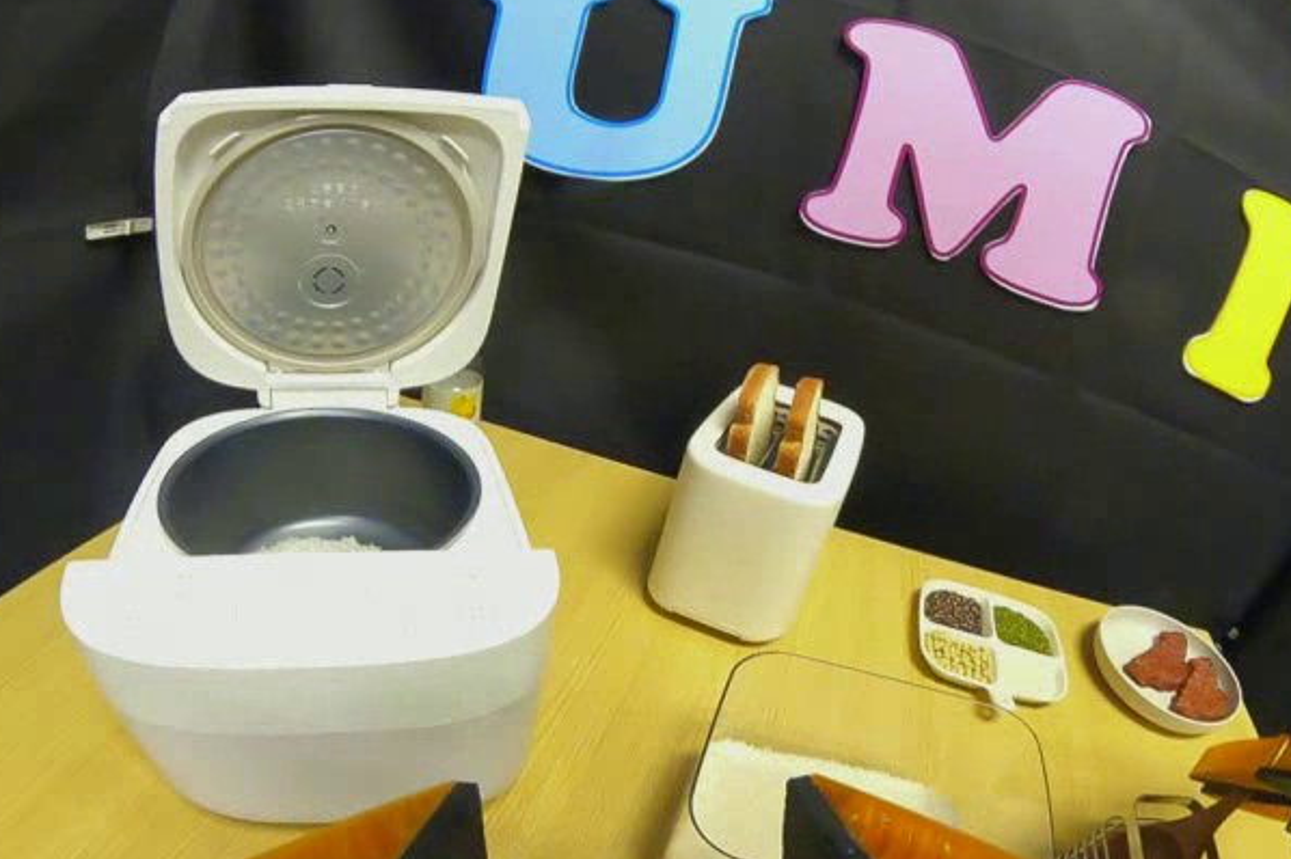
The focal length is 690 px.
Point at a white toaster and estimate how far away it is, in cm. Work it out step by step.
Location: (754, 521)
Opposite edges: (677, 481), (827, 535)
Size in pixels = sqrt((827 - 677)^2 + (535 - 481)^2) = 159 px
Real size ≈ 11.9 cm
Depth = focal length * real size / size in pixels = 690 * 11.9 / 159 = 51.6 cm
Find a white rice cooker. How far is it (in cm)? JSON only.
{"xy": [311, 661], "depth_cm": 23.1}
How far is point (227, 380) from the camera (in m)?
0.437
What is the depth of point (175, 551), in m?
0.320
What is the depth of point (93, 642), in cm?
20.9
